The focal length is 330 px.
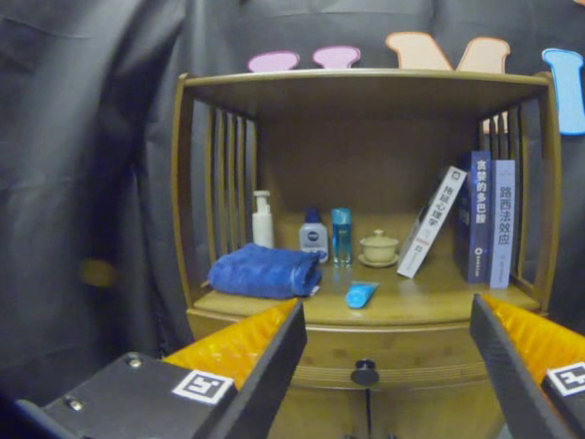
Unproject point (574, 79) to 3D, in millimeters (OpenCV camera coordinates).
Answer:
(788, -456, 589)

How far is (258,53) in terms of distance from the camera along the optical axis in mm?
823

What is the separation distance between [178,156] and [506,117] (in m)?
0.563

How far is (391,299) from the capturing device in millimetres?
502

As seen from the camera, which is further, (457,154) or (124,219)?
(124,219)

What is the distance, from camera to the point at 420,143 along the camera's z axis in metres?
0.695

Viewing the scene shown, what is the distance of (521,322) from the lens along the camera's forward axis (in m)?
0.101

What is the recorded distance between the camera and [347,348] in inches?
16.70

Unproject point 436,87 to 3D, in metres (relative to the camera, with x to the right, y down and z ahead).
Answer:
(0.200, -0.220, 0.402)

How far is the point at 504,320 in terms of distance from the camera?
108 mm

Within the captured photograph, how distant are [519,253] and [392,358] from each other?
0.291 meters

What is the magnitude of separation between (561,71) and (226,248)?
1.028 m

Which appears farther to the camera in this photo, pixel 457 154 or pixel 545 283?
pixel 457 154

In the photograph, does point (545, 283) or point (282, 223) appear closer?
point (545, 283)

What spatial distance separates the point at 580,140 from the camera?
623 mm

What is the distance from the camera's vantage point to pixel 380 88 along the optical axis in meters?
0.439

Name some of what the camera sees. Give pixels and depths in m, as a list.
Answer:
- square black-and-white marker [201, 386]: 0.079 m
- closed wooden drawer [366, 353]: 0.420 m

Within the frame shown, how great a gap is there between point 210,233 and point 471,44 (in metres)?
0.851
